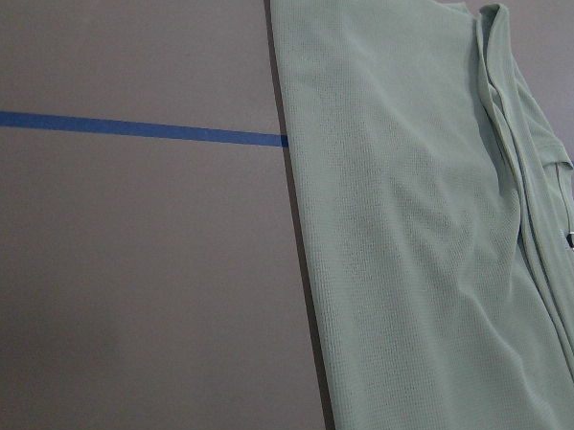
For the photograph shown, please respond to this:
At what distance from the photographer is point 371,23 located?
1.405 ft

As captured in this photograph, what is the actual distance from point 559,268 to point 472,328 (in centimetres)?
14.0

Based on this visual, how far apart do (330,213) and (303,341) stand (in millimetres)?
96

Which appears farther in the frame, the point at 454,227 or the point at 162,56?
the point at 454,227

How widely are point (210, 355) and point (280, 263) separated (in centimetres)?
7.6

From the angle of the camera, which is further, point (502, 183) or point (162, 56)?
point (502, 183)

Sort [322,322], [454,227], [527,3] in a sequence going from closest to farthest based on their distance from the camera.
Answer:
[322,322] → [454,227] → [527,3]

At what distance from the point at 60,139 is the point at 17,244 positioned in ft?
0.23

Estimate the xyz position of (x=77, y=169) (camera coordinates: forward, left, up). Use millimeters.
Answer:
(269, 126, 27)

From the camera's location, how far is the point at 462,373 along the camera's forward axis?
1.088 feet

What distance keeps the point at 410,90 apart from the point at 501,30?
18.1 cm

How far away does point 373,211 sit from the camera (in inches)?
13.76

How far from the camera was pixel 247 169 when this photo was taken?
318 mm

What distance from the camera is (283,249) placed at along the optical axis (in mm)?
309

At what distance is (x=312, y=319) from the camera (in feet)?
0.99

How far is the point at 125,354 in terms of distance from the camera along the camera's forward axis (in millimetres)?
247

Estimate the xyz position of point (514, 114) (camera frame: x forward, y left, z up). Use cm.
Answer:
(47.4, -24.3, 10.8)

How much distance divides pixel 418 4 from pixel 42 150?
0.40 m

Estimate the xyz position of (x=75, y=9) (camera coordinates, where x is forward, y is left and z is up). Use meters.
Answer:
(0.304, 0.144, 0.140)

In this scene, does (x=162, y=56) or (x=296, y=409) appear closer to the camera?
(x=296, y=409)

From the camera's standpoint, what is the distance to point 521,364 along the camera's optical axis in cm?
36.1

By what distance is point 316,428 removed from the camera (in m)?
0.28

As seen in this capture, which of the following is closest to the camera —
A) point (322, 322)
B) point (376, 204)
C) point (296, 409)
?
point (296, 409)
